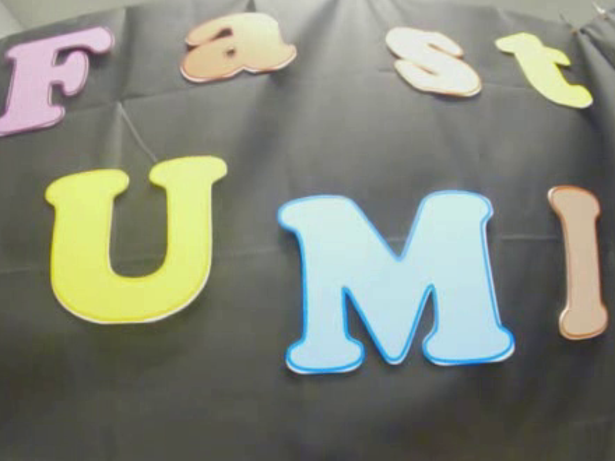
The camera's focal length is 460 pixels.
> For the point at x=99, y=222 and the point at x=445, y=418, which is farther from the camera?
point at x=99, y=222
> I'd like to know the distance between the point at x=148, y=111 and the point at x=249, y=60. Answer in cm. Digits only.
28.0
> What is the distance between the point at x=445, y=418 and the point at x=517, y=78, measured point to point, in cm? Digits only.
96.1
